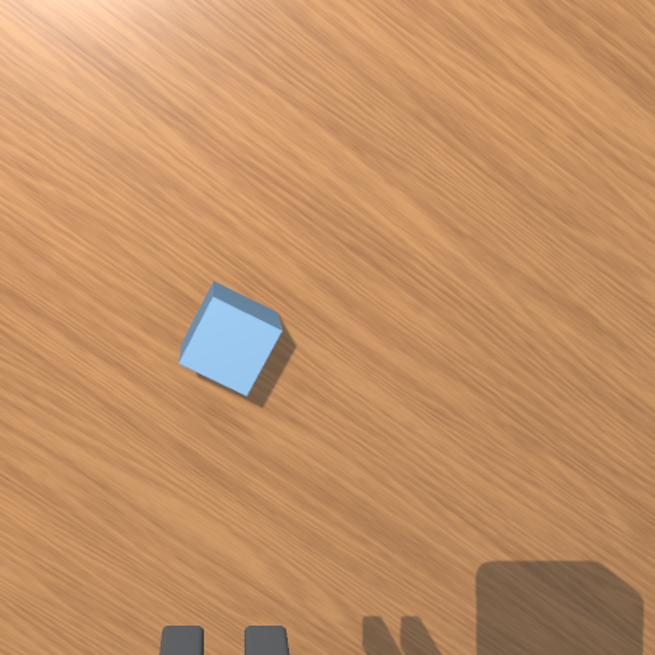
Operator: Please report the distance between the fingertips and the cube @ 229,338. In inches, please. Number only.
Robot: 7.2
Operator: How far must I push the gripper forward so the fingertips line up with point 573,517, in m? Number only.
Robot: 0.215
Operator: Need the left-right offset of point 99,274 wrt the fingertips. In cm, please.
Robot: left 4.7
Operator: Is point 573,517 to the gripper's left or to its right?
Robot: right
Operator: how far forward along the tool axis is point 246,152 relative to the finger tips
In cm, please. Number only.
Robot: 20.7
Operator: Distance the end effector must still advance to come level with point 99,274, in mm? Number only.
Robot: 209
